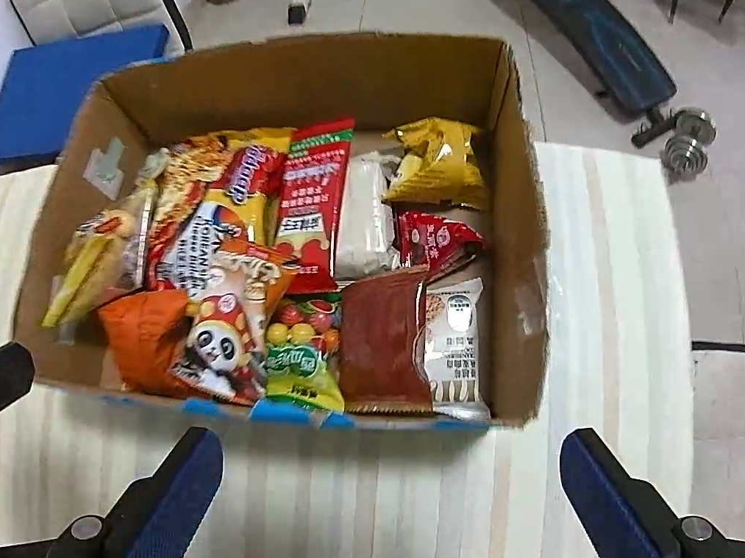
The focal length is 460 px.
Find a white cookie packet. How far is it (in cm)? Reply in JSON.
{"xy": [455, 345], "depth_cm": 28.5}
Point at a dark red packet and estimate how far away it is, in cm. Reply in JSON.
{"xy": [382, 345], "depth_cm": 27.6}
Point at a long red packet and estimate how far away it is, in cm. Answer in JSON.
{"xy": [312, 204], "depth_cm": 30.8}
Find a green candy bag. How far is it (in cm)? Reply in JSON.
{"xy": [301, 370], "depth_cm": 27.8}
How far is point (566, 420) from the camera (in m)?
0.299
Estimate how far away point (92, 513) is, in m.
0.291
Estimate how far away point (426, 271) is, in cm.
28.0
